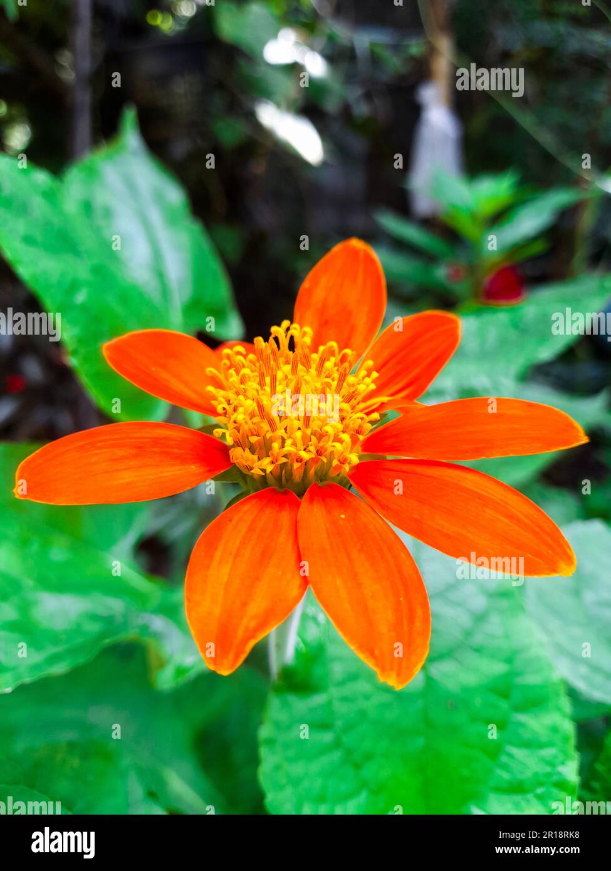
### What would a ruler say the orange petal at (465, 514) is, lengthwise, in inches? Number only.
1.2

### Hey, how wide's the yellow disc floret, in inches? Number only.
0.9

